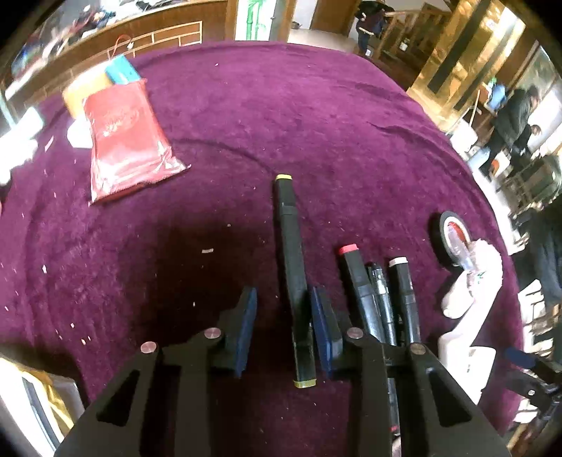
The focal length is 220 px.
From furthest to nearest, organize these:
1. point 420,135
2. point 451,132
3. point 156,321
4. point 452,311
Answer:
point 451,132 > point 420,135 > point 452,311 > point 156,321

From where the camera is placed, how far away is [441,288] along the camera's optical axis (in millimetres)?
161

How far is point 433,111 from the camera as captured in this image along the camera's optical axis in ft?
4.295

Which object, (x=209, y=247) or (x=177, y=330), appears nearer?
(x=177, y=330)

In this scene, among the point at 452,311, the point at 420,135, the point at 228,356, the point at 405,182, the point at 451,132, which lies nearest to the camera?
the point at 228,356

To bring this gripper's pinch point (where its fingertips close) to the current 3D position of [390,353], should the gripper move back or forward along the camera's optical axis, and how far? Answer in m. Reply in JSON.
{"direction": "back", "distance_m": 0.062}

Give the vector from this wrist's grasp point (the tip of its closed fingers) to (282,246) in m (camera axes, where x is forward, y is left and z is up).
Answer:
(0.012, -0.001, 0.028)

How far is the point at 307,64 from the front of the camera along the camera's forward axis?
0.936ft

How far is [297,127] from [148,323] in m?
0.221

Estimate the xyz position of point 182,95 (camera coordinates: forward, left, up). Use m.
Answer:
(0.205, 0.123, 0.177)

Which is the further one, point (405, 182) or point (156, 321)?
point (405, 182)

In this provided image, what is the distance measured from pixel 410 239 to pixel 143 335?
9.02 inches

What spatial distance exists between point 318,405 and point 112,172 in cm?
22.8

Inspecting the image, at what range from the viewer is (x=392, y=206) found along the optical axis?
0.609 feet

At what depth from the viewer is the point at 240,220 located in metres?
0.153

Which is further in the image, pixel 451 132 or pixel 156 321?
pixel 451 132

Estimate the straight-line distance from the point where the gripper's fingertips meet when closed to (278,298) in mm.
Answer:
8

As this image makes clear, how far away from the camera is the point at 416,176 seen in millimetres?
212

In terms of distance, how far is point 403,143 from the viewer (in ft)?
0.771

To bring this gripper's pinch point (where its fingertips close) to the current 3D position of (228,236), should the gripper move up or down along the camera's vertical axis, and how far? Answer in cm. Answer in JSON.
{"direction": "up", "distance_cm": 3.5}

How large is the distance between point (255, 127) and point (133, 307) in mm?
192

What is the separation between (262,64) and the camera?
0.261 m

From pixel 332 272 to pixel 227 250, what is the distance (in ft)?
0.246

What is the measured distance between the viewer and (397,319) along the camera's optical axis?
0.448 ft

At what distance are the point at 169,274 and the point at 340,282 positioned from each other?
0.119m

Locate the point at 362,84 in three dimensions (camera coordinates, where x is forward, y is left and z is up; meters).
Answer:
(0.289, -0.142, 0.269)

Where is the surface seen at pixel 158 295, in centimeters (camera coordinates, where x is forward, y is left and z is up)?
(12.2, 8.1, -3.9)
